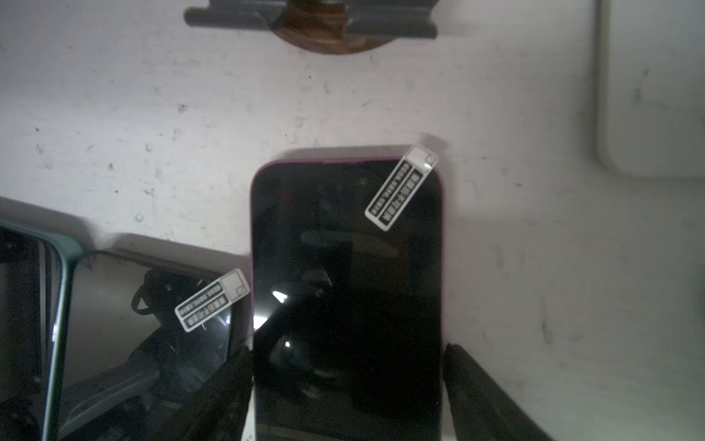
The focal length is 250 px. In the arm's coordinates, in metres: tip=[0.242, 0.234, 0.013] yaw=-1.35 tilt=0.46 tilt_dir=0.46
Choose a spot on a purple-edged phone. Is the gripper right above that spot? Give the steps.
Purple-edged phone: at (347, 286)
Spot straight below the gripper: (348, 358)
Error right in the picture ≈ 0.001 m
Error up in the picture ≈ 0.027 m
Picture right, in the arm's axes = (cos(yaw), sin(yaw)) = (cos(-1.35), sin(-1.35)) = (0.219, -0.976)
Picture up, in the arm's axes = (-sin(yaw), cos(yaw)) = (0.976, 0.219)
Move = error right × picture right + error up × picture up = 0.001 × (0.219, -0.976) + 0.027 × (0.976, 0.219) = (0.027, 0.005) m
Goal = tip + move = (0.242, 0.234) + (0.027, 0.005) = (0.269, 0.239) m
Distance to move = √(0.027² + 0.005²) = 0.027 m
Lined up (within 0.02 m)? 0.027 ≥ 0.02, so no
